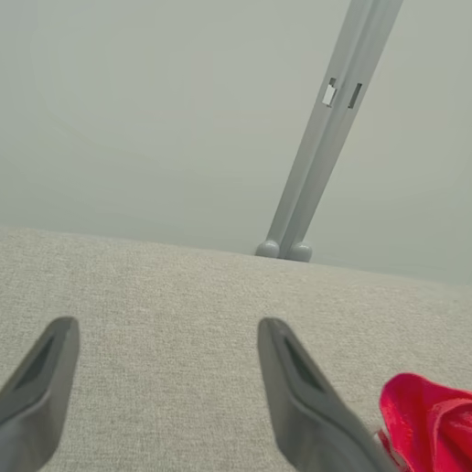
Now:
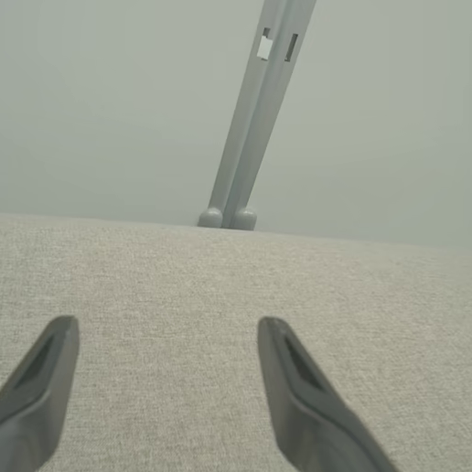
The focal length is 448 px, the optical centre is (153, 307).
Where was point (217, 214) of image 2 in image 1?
[274, 246]
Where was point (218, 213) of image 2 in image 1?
[275, 245]
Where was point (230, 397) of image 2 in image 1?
hidden
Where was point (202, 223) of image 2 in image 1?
[259, 253]
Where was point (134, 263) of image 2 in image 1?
[212, 286]
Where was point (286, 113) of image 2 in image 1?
[347, 155]
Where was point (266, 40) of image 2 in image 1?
[332, 89]
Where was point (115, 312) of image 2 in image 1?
[199, 326]
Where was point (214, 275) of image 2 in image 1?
[284, 301]
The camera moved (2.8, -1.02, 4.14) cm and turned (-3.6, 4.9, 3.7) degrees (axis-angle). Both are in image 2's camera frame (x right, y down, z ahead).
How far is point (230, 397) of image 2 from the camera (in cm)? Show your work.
Same point in image 1: hidden, so can't triangulate
Estimated depth ≈ 22.9 cm
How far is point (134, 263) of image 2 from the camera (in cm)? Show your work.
Same point in image 1: (212, 286)
Lens distortion: small
Without the rotation = (212, 286) rotated by (3.6, -4.9, -3.7) degrees = (171, 255)
Parallax in x = 171 - 134 = 37 px
Pixels from centre = 171 - 153 = 18 px
Depth = (focal length · move right - pixels from centre · move ahead) / parallax = (448 · 2.8 - 18 · 4.14) / 37 = (1254.4 - 74.52) / 37 = 1179.88 / 37 = 31.9 cm
